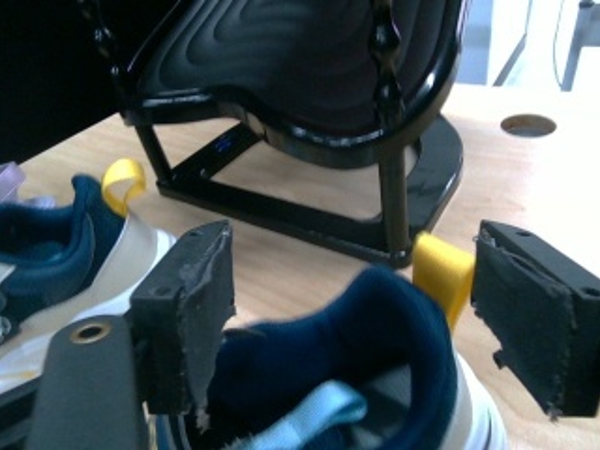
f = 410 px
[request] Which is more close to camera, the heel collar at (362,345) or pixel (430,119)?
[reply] The heel collar at (362,345).
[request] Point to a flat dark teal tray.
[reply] Not in the image.
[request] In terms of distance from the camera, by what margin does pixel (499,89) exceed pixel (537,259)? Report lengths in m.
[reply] 0.382 m.
